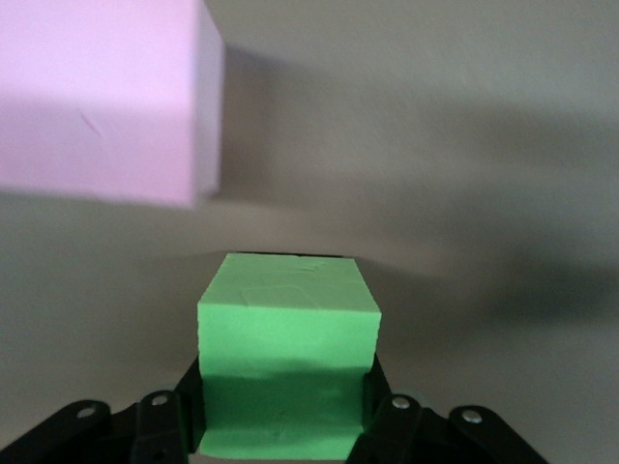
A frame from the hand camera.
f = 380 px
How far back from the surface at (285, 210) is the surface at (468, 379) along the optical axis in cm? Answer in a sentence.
Measured from the camera, the surface at (468, 379) sits behind the surface at (285, 210) by 3 cm.
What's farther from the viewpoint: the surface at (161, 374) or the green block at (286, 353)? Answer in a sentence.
Given the surface at (161, 374) and the green block at (286, 353), the farther one from the lens is the surface at (161, 374).
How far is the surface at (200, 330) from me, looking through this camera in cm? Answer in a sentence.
Relative to the camera, the surface at (200, 330) sits at a depth of 12 cm.
